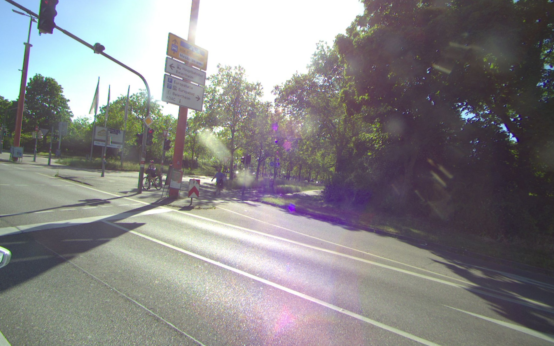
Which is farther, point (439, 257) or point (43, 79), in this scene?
point (43, 79)

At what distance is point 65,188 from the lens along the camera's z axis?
12.4 meters

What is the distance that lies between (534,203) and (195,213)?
13465 millimetres

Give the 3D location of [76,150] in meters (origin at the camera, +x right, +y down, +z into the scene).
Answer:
(-42.17, -5.99, 59.59)

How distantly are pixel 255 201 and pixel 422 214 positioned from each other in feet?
31.9

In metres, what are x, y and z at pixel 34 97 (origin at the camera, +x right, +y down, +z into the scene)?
(-44.73, -14.60, 52.19)

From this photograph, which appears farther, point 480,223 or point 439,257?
point 480,223

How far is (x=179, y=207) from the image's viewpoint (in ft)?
36.4

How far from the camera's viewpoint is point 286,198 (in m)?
21.3

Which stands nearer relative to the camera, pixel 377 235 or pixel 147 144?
pixel 377 235

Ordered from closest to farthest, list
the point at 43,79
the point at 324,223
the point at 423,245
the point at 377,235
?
the point at 423,245, the point at 377,235, the point at 324,223, the point at 43,79

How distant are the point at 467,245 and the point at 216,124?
2793 cm

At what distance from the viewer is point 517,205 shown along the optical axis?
11.1 m

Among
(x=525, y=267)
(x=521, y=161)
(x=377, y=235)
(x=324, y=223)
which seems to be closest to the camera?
(x=525, y=267)

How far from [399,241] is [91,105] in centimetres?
3609

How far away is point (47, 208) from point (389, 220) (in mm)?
12510

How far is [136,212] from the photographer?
28.2 ft

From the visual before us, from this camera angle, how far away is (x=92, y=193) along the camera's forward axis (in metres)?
11.8

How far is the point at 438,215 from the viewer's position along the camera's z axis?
12.2 meters

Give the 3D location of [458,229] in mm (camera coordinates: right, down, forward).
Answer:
(7375, 1913, 11633)

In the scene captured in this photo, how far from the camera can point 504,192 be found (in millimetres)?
11715

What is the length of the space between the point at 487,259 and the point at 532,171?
747cm

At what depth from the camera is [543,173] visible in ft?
49.7
